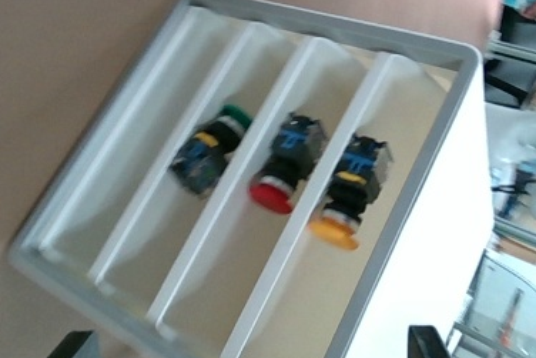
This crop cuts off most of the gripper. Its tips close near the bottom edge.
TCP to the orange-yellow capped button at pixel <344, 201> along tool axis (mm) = 224
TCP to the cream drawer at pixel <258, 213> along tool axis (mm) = 270
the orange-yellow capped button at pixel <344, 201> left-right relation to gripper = right
